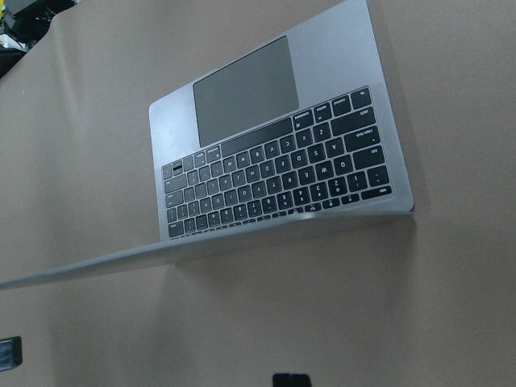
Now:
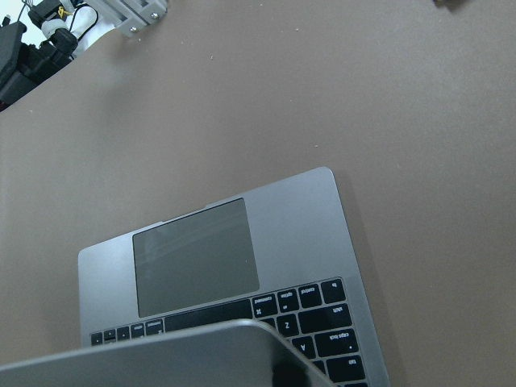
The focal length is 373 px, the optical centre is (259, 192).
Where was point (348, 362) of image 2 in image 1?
[371, 152]
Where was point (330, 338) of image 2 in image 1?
[357, 135]
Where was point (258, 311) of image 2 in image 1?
[297, 125]
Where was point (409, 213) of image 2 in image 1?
[432, 23]
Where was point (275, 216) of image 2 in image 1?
[313, 45]
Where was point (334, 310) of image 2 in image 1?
[361, 113]
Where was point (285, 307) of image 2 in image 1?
[319, 118]
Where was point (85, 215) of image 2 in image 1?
[152, 77]
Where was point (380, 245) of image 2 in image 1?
[404, 55]
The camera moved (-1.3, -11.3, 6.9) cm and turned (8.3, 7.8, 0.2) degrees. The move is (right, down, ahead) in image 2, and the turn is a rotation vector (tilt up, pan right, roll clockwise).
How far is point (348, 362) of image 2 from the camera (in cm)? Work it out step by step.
Match in image 1: (371, 152)
Lens distortion: small
Corrected for the turn = (371, 152) rotated by (-8.3, -7.8, -0.2) degrees = (317, 206)
Disparity in y = 206 − 362 = -156 px
Pixels from centre = 206 − 192 = 14 px
Depth = (focal length × move down − pixels from centre × move ahead) ÷ disparity = (373 × (-11.3) − 14 × 6.9) ÷ (-156) = (-4214.9 − 96.6) ÷ (-156) = -4311.5 ÷ (-156) = 27.6 cm
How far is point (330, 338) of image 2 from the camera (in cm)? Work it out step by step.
Match in image 1: (357, 135)
Lens distortion: small
Corrected for the turn = (357, 135) rotated by (-8.3, -7.8, -0.2) degrees = (303, 190)
Disparity in y = 190 − 338 = -148 px
Pixels from centre = 190 − 192 = -2 px
Depth = (focal length × move down − pixels from centre × move ahead) ÷ disparity = (373 × (-11.3) − (-2) × 6.9) ÷ (-148) = (-4214.9 − (-13.8)) ÷ (-148) = -4201.1 ÷ (-148) = 28.4 cm
